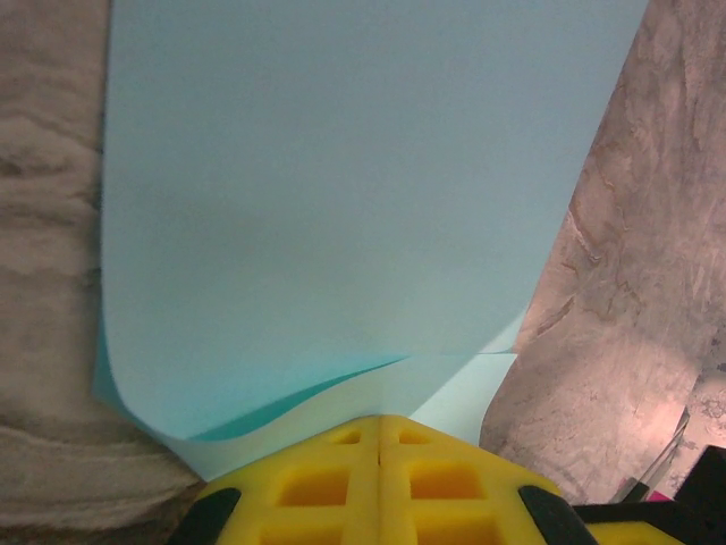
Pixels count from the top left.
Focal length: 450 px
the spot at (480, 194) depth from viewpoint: 9 centimeters
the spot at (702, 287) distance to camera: 34 centimeters
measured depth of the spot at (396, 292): 8 centimeters
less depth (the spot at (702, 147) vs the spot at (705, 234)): The spot at (702, 147)
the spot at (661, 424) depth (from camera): 42 centimeters
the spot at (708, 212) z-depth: 26 centimeters
